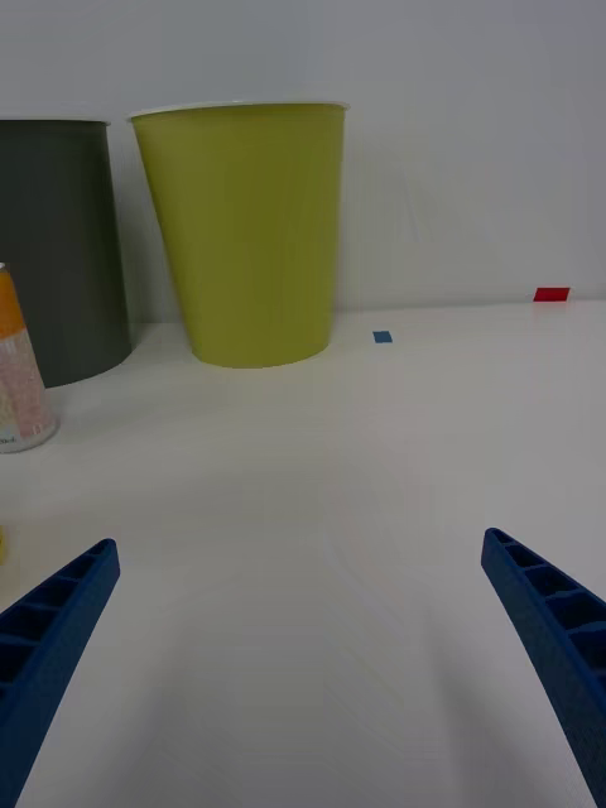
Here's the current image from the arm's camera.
Input: Can the hand, opened 11 cm, get around the light green bin?
Output: no
Input: Estimate the real-world distance between the bottle at (24, 410) and the light green bin at (249, 222). Use cm. Tell me briefly.
Output: 23.8 cm
